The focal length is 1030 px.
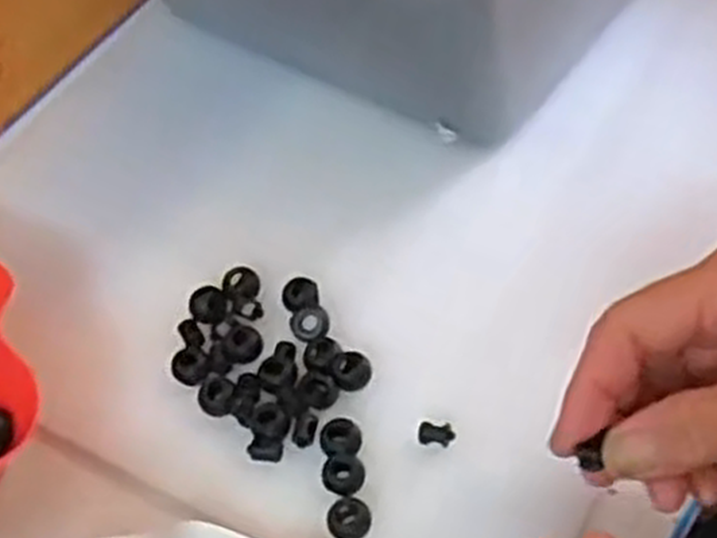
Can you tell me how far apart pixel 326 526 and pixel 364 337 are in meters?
0.092

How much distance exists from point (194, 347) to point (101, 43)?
246mm

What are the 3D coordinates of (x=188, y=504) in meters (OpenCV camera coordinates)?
(-0.073, 0.101, 0.442)

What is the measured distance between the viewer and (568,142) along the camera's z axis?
1.619 feet

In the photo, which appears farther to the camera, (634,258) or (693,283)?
(634,258)

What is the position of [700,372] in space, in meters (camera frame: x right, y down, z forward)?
(0.115, 0.035, 0.339)

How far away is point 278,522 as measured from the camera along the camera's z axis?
0.424 m

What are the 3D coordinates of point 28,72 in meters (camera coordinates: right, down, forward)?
(-0.192, -0.115, 0.622)

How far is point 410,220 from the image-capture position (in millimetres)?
497

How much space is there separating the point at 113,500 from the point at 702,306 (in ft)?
0.888

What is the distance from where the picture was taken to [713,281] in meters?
0.312

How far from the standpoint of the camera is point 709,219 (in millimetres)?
474

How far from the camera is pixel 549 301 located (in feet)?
1.511

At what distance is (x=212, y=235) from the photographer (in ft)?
1.715

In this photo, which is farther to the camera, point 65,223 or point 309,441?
point 65,223

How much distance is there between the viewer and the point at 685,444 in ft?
0.995

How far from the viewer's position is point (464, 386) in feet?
1.460

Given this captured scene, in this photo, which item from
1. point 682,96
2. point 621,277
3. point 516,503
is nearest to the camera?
point 516,503

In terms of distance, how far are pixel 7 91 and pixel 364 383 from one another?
30.7 centimetres

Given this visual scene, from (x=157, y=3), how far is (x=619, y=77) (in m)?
0.285

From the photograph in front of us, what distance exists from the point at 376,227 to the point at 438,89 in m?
0.072

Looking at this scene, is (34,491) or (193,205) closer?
(34,491)

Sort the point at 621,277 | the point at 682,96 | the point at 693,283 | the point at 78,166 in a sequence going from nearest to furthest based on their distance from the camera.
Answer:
the point at 693,283 < the point at 621,277 < the point at 682,96 < the point at 78,166
